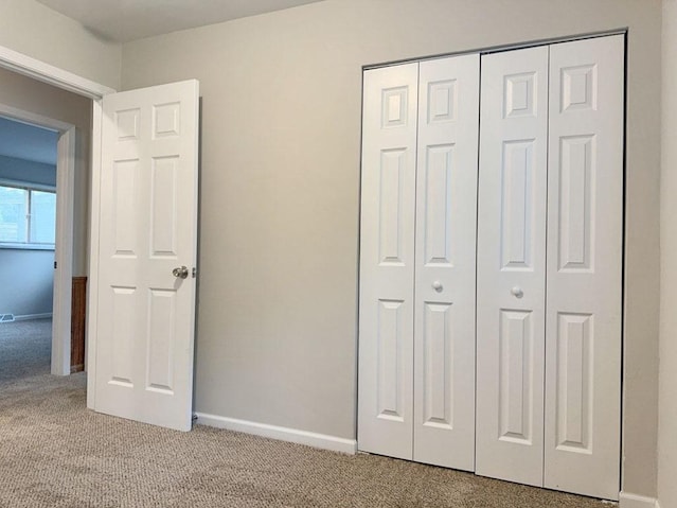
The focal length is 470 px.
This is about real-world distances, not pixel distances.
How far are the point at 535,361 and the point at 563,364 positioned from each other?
0.11m

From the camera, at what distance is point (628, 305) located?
6.42ft

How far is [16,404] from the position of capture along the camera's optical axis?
9.99 ft

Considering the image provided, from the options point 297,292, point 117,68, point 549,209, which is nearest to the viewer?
point 549,209

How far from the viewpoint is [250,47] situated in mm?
2708

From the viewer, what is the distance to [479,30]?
2.22 meters

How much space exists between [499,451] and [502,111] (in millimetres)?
1567

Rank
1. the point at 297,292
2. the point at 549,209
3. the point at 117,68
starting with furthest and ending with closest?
the point at 117,68 > the point at 297,292 > the point at 549,209

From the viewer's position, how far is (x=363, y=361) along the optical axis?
2.42 m

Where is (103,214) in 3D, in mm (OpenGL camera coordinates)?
(-1474, 246, -2948)

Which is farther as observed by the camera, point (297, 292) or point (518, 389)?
point (297, 292)

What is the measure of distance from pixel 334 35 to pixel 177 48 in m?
1.06

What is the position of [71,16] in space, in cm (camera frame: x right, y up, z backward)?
(-156, 139, -275)

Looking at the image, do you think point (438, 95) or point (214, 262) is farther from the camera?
point (214, 262)

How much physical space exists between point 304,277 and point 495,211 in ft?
3.39

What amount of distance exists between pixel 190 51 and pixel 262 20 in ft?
1.70

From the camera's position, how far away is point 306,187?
2.55 metres

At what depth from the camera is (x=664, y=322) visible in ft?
5.98

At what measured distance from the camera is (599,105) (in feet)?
6.68

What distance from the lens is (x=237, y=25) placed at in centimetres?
274

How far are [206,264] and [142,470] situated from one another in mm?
1140

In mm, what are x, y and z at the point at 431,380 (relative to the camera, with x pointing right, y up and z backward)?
(454, -614, -2291)

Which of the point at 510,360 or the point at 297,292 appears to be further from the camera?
the point at 297,292
